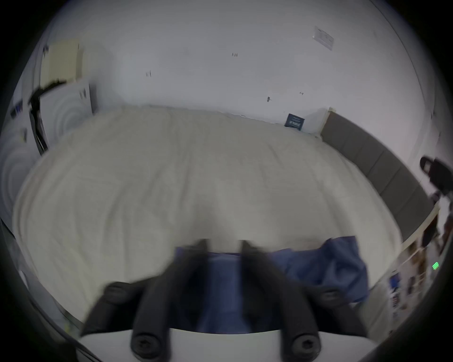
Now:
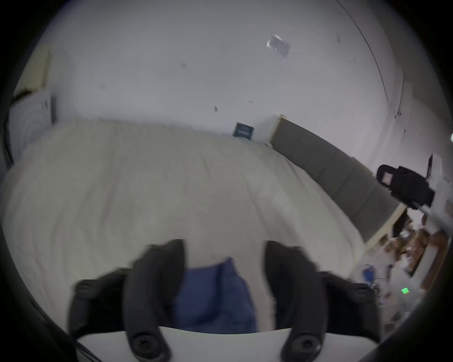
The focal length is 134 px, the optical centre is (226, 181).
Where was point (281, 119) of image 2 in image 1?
[330, 112]
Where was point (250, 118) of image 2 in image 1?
[300, 110]
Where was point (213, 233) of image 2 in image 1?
[295, 217]
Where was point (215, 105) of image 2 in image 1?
[267, 96]
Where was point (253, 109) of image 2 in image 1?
[304, 101]
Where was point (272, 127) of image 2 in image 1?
[322, 120]
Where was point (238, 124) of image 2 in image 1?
[290, 115]
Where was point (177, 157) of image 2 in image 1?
[245, 143]
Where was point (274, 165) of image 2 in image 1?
[328, 158]
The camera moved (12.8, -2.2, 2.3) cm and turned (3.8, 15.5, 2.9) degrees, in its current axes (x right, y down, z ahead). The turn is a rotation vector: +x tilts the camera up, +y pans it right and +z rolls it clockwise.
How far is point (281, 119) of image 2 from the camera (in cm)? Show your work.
In image 1: (330, 112)
Lens distortion: too large to triangulate
Estimated depth ≈ 110.7 cm
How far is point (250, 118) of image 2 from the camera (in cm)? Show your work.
In image 1: (300, 110)
Lens distortion: too large to triangulate
Estimated depth ≈ 112.7 cm
